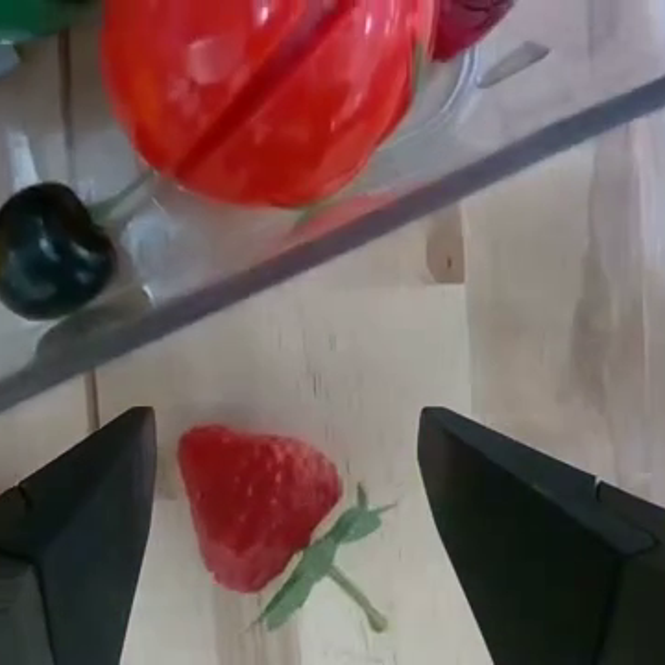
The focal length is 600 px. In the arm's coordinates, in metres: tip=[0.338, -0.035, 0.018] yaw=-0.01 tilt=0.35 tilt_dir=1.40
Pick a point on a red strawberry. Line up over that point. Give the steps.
Red strawberry: pixel (257, 503)
Spot straight below the gripper: (286, 411)
Gap right in the picture ~ -0.008 m
Gap up in the picture ~ -0.014 m
Picture right, in the arm's axes = (cos(yaw), sin(yaw)) = (cos(-0.01), sin(-0.01)) = (1.000, -0.010)
Picture up, in the arm's axes = (-sin(yaw), cos(yaw)) = (0.010, 1.000)
Move = gap right * picture right + gap up * picture up = -0.008 * (1.000, -0.010) + (-0.014) * (0.010, 1.000) = (-0.008, -0.014) m
Goal = tip + move = (0.338, -0.035) + (-0.008, -0.014) = (0.330, -0.049) m
Distance to move = sqrt((-0.008)**2 + (-0.014)**2) = 0.016 m
Lined up before the move (within 0.02 m)? 0.016 < 0.02, so yes
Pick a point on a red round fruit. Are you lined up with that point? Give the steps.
Red round fruit: pixel (259, 93)
Spot straight below the gripper: (286, 411)
Gap right in the picture ~ -0.011 m
Gap up in the picture ~ 0.052 m
Picture right, in the arm's axes = (cos(yaw), sin(yaw)) = (cos(-0.01), sin(-0.01)) = (1.000, -0.010)
Picture up, in the arm's axes = (-sin(yaw), cos(yaw)) = (0.010, 1.000)
Move = gap right * picture right + gap up * picture up = -0.011 * (1.000, -0.010) + 0.052 * (0.010, 1.000) = (-0.010, 0.052) m
Goal = tip + move = (0.338, -0.035) + (-0.010, 0.052) = (0.328, 0.017) m
Distance to move = sqrt((-0.010)**2 + 0.052**2) = 0.053 m
Lined up (within 0.02 m)? 0.053 >= 0.02, so no
